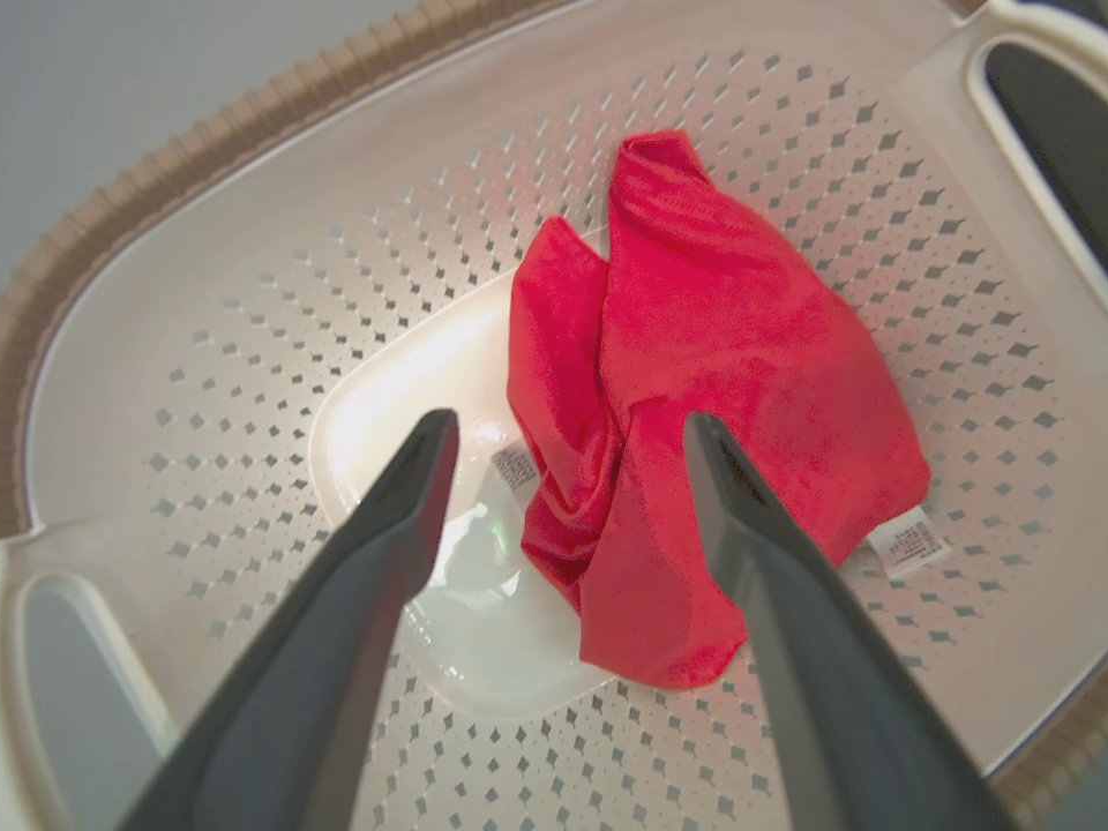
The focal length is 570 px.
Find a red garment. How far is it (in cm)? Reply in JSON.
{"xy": [740, 368], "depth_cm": 22.1}
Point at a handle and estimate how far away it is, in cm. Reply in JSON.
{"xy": [1099, 174], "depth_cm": 15.8}
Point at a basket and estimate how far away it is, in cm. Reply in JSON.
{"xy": [163, 380], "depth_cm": 14.6}
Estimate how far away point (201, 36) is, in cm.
28.5
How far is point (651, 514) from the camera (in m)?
0.21
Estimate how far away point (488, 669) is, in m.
0.26
